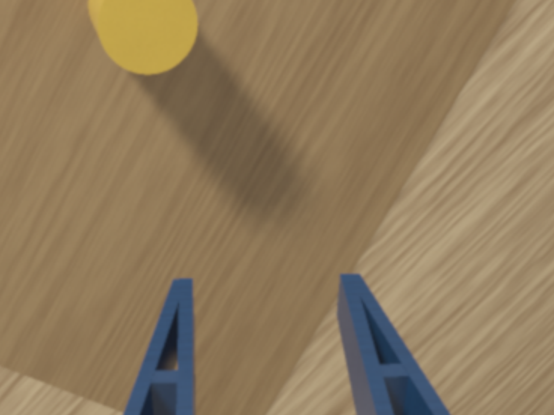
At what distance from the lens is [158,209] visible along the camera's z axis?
31.3cm

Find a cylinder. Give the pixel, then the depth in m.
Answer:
[142,18], 0.229 m

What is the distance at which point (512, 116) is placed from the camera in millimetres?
341

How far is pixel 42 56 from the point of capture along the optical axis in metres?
0.281

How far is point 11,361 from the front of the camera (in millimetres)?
317

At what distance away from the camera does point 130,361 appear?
33.1 cm

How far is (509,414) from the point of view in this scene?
393 mm

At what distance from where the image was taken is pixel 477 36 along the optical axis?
1.065 feet

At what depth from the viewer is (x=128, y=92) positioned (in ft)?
0.965
